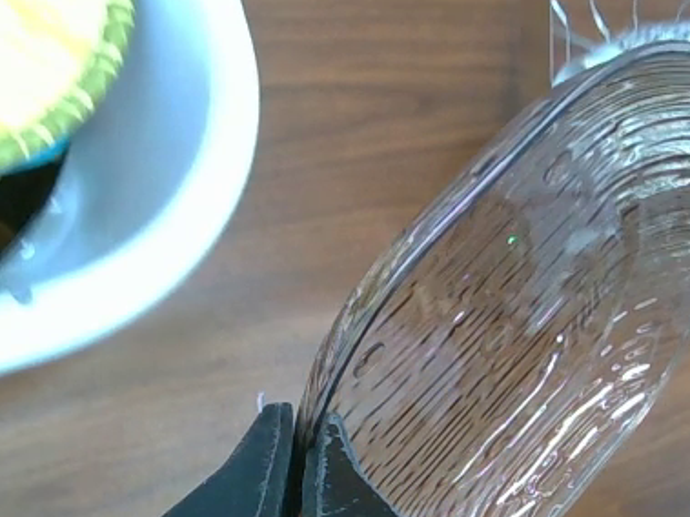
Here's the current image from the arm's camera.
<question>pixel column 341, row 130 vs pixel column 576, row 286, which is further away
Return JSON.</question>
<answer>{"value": "pixel column 341, row 130"}</answer>
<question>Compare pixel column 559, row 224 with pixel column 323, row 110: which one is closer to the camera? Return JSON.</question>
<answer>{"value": "pixel column 559, row 224"}</answer>
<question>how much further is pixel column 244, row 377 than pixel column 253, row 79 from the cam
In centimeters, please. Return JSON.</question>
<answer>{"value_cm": 12.6}</answer>
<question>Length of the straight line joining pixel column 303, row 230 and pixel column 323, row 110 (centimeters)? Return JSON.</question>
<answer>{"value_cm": 7.3}</answer>
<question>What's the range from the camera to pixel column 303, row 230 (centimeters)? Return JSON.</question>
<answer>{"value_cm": 38.8}</answer>
